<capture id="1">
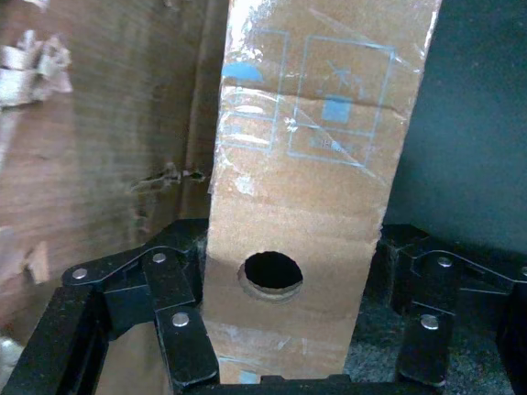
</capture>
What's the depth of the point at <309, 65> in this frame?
4.4 inches.
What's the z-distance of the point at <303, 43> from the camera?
4.3 inches.
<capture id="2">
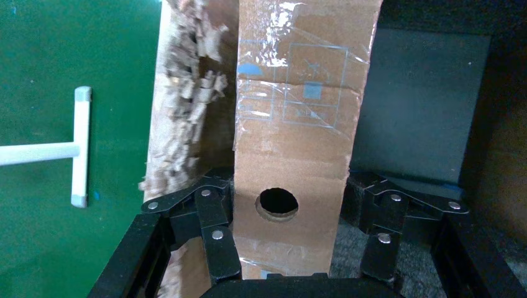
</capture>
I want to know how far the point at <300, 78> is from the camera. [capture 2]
4.5 inches.
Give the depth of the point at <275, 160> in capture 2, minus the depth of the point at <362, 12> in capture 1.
0.8 inches.
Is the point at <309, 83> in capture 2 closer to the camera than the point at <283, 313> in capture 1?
Yep.
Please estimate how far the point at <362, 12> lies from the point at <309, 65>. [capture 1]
0.8 inches.
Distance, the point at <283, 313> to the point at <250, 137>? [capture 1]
2.4 inches.
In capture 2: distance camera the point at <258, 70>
4.6 inches.
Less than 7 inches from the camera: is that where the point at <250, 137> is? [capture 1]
Yep.
